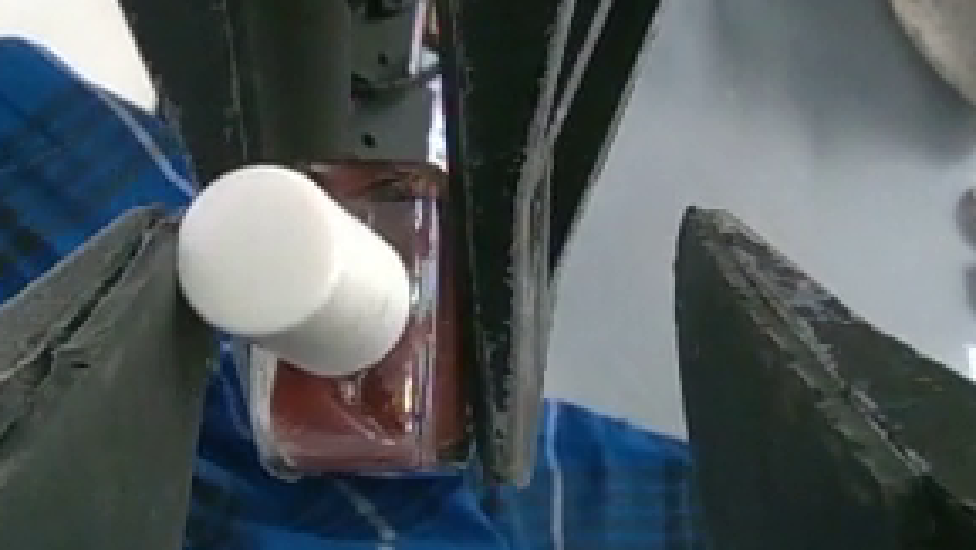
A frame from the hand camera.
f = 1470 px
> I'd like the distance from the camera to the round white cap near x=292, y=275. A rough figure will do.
around 0.13 meters
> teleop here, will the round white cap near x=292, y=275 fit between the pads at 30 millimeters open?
yes
